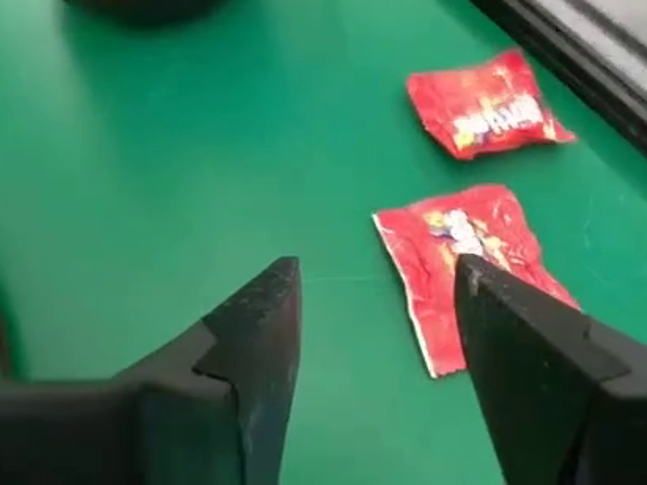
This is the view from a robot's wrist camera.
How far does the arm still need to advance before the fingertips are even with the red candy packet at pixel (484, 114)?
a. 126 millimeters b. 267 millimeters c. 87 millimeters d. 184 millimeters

d

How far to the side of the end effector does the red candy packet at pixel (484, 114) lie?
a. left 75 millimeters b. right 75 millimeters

b

